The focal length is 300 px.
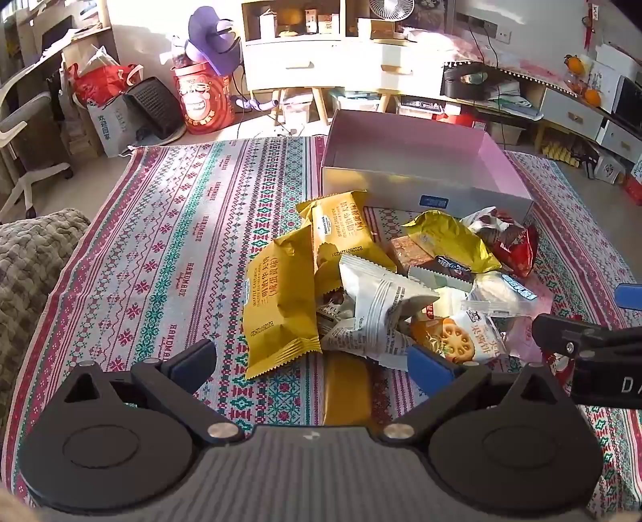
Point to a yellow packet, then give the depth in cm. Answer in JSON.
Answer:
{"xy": [347, 386], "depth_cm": 19.6}

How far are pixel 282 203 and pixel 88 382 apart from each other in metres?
0.294

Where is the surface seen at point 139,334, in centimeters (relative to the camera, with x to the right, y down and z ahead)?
(-15.4, 5.2, 23.1)

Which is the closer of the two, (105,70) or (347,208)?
(347,208)

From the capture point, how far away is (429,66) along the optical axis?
2.953ft

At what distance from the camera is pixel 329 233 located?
25.2 centimetres

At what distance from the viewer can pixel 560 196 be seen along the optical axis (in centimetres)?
35.9

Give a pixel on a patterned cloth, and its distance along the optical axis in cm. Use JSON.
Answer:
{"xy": [169, 249], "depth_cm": 29.4}

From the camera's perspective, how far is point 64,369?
7.89 inches

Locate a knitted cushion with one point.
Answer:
[36,257]

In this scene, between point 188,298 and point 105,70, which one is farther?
point 105,70

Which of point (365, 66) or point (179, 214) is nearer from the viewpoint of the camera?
point (179, 214)

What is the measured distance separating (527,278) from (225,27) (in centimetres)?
128.0

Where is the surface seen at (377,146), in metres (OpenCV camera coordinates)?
(0.098, -0.192, 0.413)

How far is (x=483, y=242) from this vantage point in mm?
216

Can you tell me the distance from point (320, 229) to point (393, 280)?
81 mm

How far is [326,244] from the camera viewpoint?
0.810 feet

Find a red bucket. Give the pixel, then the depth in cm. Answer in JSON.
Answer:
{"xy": [203, 100], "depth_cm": 108.6}

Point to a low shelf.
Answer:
[570,109]

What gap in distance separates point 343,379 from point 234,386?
0.262 ft

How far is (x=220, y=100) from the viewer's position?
1127 millimetres

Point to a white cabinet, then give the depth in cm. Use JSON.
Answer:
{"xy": [321, 60], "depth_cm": 93.1}

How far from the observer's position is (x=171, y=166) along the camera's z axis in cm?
40.9
